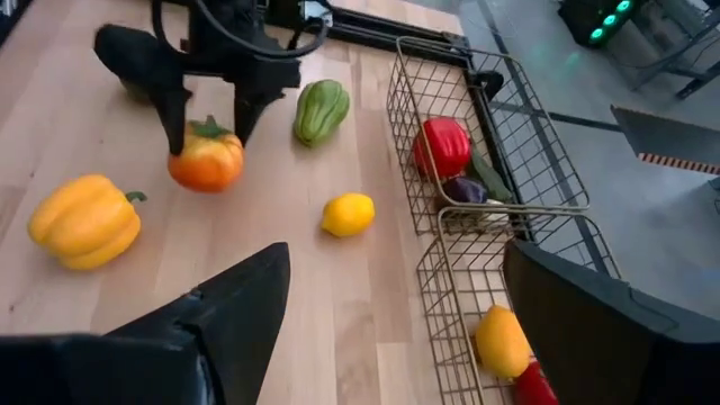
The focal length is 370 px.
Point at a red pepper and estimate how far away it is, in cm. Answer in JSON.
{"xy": [448, 140], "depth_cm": 51.9}
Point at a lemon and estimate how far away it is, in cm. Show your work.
Location: (349, 213)
Edges: (323, 214), (374, 214)
Size in the image = 374 - 323 = 51 px
Real size ≈ 6.3 cm
Distance from the camera = focal length * real size / size in the image = 370 * 6.3 / 51 = 45.7 cm
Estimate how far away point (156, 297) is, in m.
0.37
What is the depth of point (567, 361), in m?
0.08
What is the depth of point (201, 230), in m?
0.42
